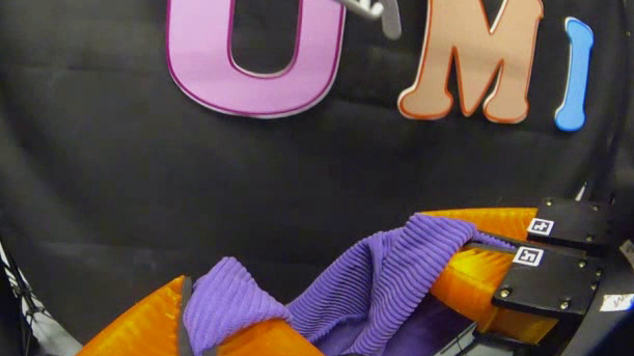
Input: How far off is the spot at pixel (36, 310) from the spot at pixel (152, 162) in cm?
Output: The vector from the spot at pixel (152, 162) to the spot at pixel (36, 310) has a length of 66.6 cm.
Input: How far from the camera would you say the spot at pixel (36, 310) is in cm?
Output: The spot at pixel (36, 310) is at a depth of 59.2 cm.
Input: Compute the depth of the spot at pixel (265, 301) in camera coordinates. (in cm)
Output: The image puts the spot at pixel (265, 301) at a depth of 11.8 cm.
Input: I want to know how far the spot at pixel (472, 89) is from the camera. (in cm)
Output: The spot at pixel (472, 89) sits 51.8 cm from the camera.
